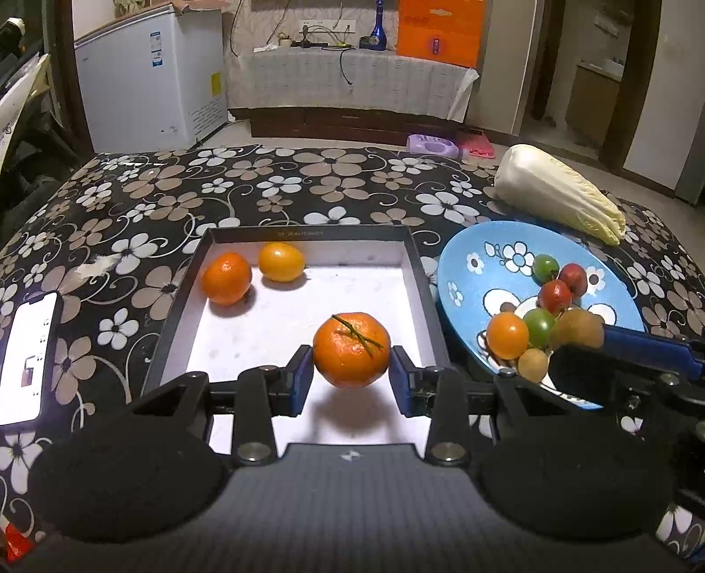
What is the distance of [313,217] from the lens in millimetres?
352

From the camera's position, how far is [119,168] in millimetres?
455

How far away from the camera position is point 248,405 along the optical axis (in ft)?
0.257

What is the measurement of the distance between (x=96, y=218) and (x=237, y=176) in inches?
8.41

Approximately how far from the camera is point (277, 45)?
1585mm

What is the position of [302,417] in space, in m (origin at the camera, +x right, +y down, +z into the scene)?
(-0.031, 0.087, 0.190)

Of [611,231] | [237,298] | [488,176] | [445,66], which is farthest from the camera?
[445,66]

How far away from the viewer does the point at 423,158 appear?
0.481 meters

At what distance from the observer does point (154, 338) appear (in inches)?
8.90

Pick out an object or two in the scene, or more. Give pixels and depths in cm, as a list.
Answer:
- tangerine (351, 349): 14.0 cm
- tray (414, 265): 25.0 cm

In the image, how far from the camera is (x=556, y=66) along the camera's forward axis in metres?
2.282

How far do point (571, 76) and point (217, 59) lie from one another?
3202 mm

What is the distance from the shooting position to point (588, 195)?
1.077 feet

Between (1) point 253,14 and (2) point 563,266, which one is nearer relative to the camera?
(2) point 563,266

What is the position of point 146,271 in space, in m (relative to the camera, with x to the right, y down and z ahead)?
(-0.202, -0.006, 0.279)

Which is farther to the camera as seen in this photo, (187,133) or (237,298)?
(187,133)

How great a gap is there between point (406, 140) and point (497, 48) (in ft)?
2.926

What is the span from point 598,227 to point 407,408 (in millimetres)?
394
